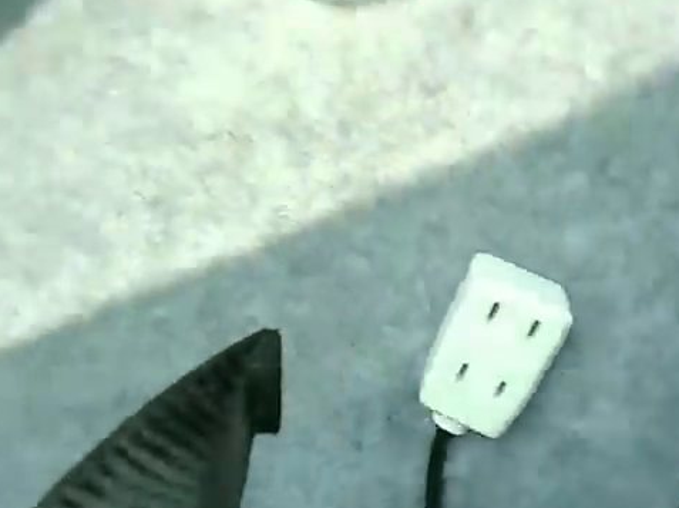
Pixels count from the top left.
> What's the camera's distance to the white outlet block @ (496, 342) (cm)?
17.8 centimeters
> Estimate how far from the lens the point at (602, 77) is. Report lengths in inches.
6.7 inches
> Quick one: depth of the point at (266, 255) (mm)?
200 millimeters
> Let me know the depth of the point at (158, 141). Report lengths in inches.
7.6 inches
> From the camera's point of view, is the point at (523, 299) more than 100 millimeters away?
yes
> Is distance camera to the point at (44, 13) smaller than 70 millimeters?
no
